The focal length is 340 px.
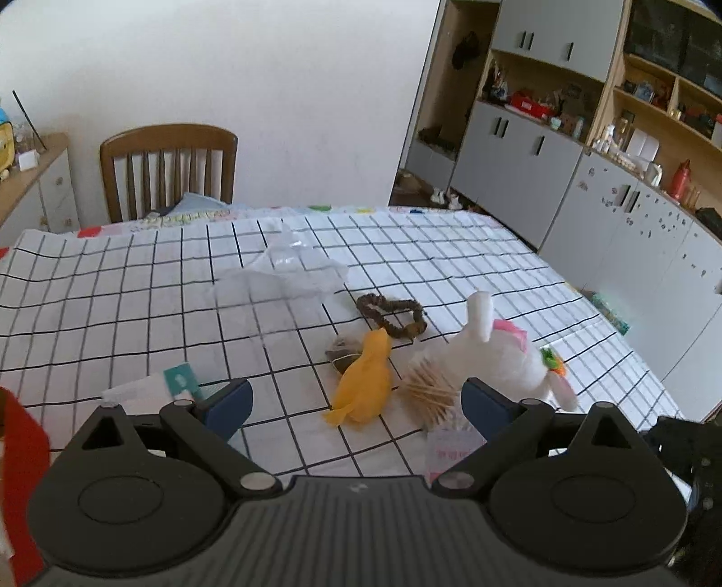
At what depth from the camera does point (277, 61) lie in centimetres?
88.1

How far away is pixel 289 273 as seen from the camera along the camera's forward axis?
407 mm

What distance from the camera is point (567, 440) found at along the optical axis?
7.2cm

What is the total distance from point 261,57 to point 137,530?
1.18 meters

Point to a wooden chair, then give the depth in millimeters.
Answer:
(170,167), 905 millimeters

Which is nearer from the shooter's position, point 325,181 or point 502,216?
point 325,181

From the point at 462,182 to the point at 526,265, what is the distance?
2243mm

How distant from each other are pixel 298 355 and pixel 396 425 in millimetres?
113

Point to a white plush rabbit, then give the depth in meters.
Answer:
(499, 359), 0.245 meters

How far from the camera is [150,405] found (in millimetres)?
215

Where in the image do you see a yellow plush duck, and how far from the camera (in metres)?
(362, 384), 0.261 metres

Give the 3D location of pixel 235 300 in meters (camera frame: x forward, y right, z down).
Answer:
(0.354, -0.134, 0.001)

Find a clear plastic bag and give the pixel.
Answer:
(280, 279)

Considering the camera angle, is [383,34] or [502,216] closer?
[383,34]

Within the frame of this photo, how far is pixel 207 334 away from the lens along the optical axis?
0.31 metres

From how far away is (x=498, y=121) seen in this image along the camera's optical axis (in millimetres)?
2088

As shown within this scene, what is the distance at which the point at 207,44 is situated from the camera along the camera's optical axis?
0.74 m

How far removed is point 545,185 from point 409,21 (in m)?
1.46

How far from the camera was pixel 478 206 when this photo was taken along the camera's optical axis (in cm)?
256.5

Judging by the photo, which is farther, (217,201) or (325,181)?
(325,181)

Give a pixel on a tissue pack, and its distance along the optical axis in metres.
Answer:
(177, 384), 0.238 metres

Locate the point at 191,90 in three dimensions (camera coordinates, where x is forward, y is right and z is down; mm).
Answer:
(816, -523, -658)
